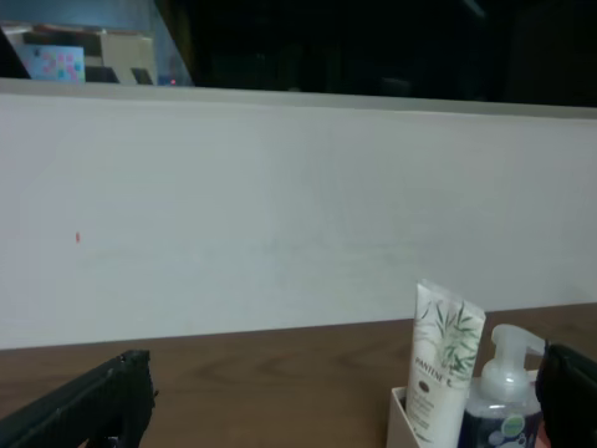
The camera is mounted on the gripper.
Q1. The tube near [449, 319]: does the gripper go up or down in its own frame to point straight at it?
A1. down

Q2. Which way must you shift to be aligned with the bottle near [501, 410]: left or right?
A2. right

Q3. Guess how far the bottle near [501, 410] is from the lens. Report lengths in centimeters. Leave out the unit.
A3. 36.4

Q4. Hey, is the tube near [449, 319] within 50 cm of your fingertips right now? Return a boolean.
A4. True

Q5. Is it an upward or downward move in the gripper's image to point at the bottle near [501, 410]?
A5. down

